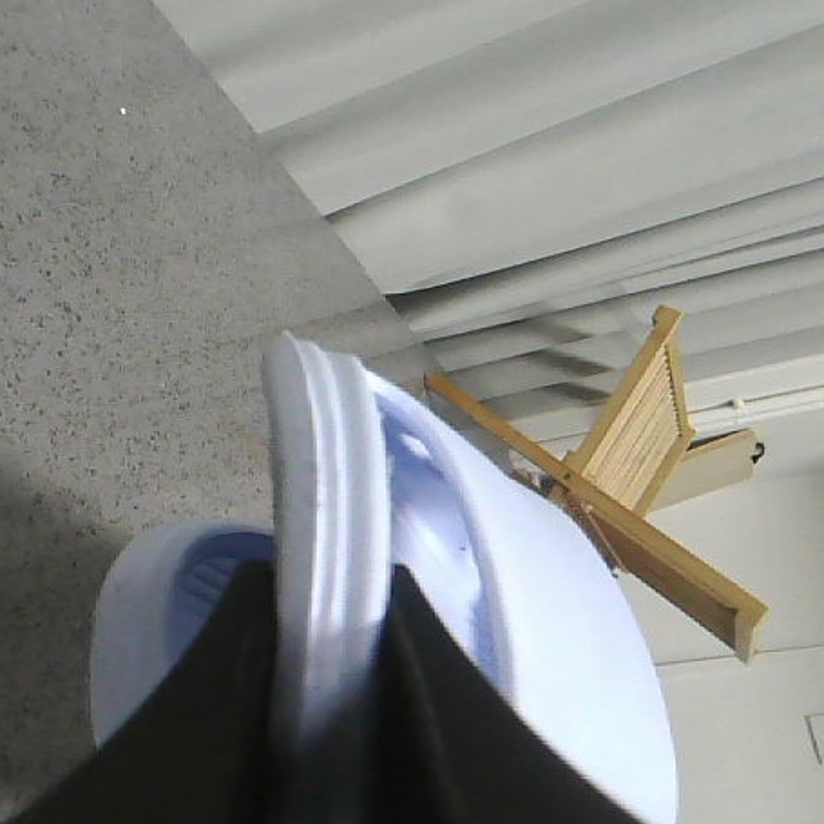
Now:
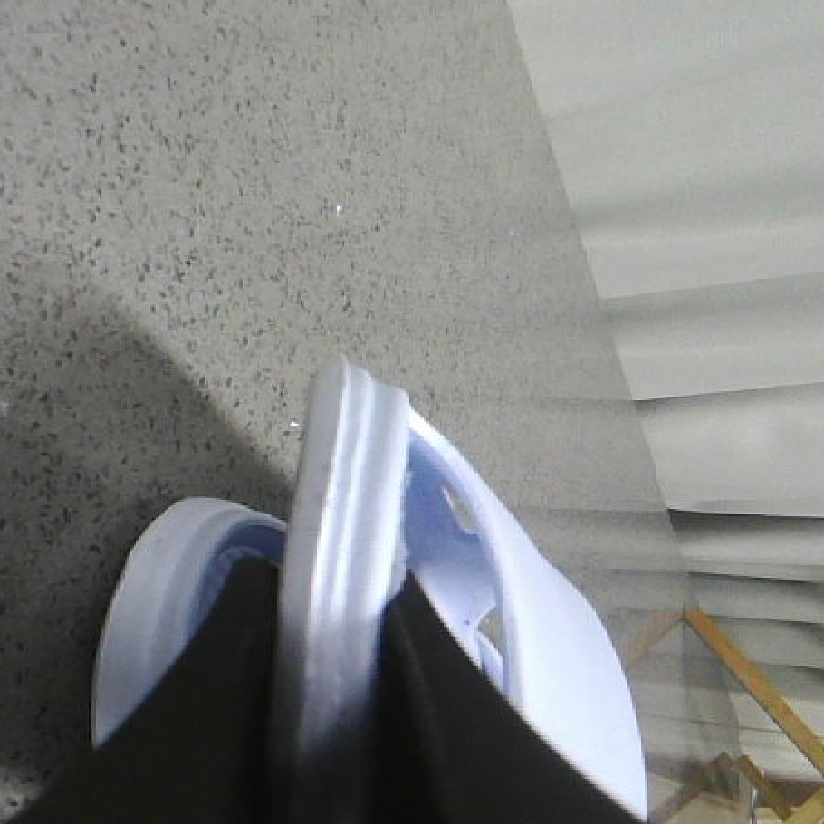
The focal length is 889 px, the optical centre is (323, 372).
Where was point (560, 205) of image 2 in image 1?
[181, 58]
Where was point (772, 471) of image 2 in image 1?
[458, 242]
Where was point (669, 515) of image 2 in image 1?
[389, 301]
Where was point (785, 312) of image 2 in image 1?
[421, 104]
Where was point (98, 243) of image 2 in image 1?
out of view
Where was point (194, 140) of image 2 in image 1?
out of view
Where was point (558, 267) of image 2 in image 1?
[196, 122]
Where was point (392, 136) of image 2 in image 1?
out of view
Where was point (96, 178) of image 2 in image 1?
out of view
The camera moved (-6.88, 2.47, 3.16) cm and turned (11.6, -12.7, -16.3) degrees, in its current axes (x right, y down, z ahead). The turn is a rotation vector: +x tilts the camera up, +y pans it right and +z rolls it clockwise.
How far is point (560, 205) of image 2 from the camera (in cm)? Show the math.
In image 1: (181, 58)
Lens distortion: small
With the camera's turn undone = (181, 58) rotated by (-11.6, 12.7, 16.3) degrees = (444, 250)
Shift in x = 444 - 560 = -116 px
Pixels from centre = 444 - 323 = 121 px
Depth = (focal length * move right - pixels from centre * move ahead) / shift = (889 * (-6.88) - 121 * 3.16) / (-116) = (-6116.32 - 382.36) / (-116) = -6498.68 / (-116) = 56.0 cm
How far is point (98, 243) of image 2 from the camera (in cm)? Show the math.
In image 1: out of view, so can't triangulate
Estimated depth ~ 20.8 cm
